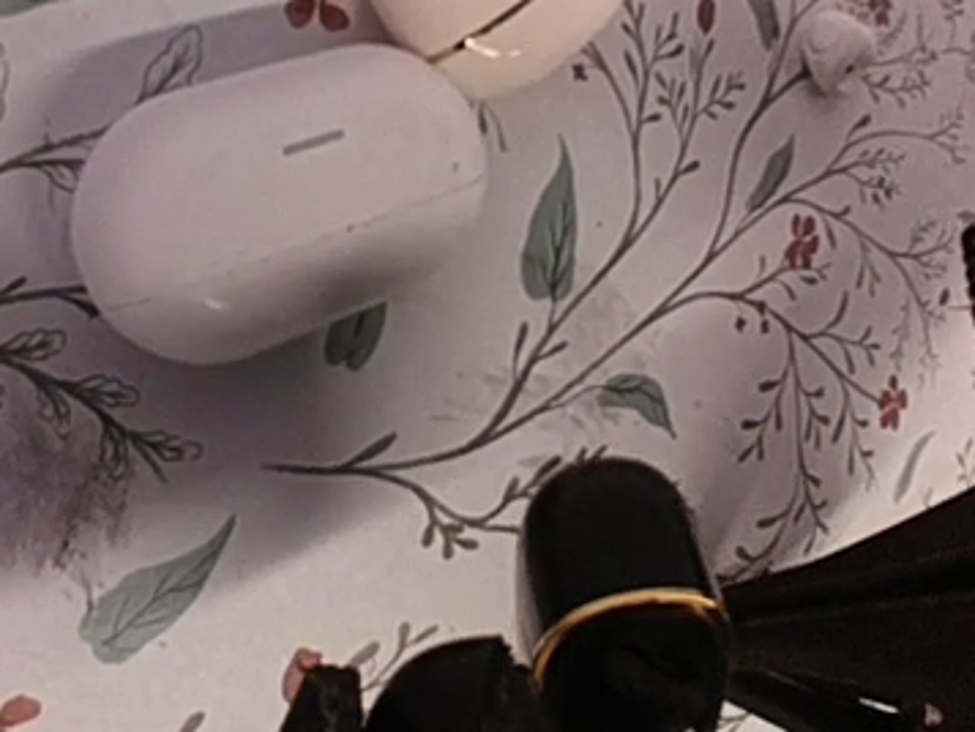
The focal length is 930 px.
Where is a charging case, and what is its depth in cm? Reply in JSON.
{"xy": [255, 203], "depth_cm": 12.4}
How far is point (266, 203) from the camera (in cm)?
12.5
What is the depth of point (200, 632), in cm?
14.2
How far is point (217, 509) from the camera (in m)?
0.14
